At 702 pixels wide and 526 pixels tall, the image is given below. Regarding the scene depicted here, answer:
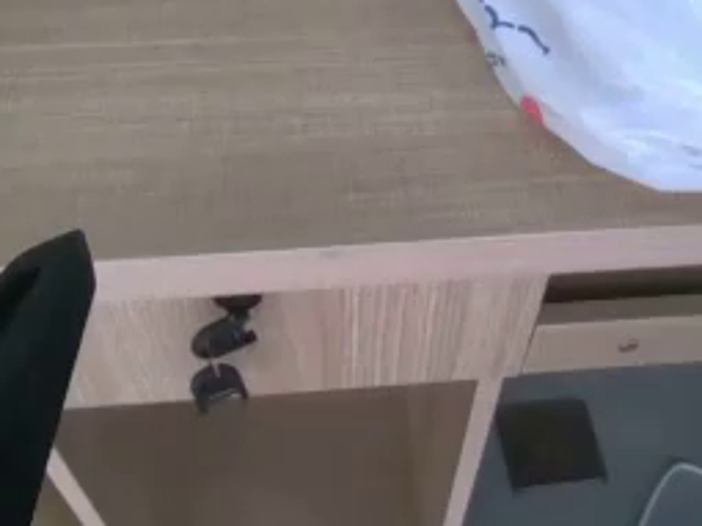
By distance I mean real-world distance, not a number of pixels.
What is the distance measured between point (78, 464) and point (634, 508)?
27.67 inches

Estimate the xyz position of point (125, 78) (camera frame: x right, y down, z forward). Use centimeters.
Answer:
(-10.7, -8.7, 43.9)

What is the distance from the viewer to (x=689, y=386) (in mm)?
1173

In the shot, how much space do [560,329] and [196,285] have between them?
199 millimetres

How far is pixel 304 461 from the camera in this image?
95.7 cm

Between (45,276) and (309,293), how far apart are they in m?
0.31

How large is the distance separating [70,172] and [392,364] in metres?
0.19

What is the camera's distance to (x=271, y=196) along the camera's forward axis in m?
0.40

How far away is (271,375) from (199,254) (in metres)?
0.12

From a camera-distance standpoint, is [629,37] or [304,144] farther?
[304,144]

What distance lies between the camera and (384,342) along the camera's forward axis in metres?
0.47

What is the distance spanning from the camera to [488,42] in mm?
429

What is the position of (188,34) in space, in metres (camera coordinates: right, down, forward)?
(-0.080, -0.112, 0.459)

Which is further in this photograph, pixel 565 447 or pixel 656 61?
pixel 565 447

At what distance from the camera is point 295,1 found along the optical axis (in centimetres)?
47.5

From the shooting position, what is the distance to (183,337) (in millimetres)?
444

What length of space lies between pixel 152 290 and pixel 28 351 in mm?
287

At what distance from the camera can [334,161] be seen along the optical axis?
1.339 feet

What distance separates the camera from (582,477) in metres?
1.08

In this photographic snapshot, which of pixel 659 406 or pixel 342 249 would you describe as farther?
pixel 659 406

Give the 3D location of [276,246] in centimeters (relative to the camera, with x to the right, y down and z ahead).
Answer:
(-3.0, -0.6, 37.9)

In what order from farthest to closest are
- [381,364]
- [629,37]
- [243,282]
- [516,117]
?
[381,364] → [516,117] → [243,282] → [629,37]

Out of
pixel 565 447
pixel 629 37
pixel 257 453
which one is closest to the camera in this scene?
pixel 629 37
